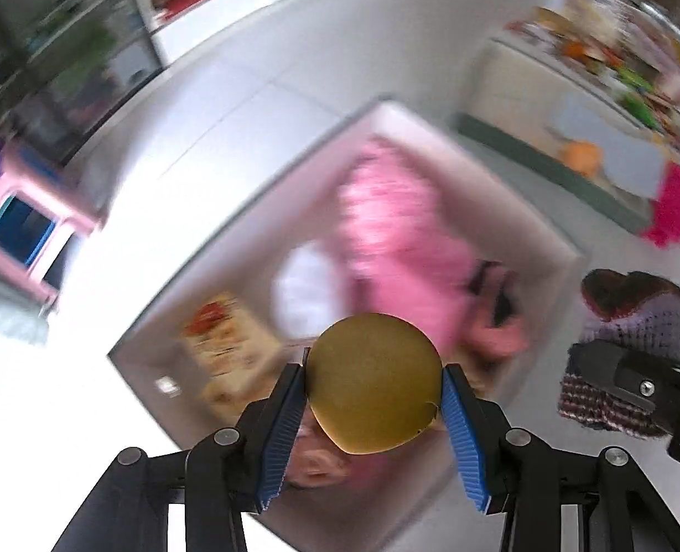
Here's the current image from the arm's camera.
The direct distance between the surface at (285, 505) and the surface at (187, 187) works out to 0.950m.
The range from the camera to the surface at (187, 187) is 0.933m.
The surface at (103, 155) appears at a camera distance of 0.989m.
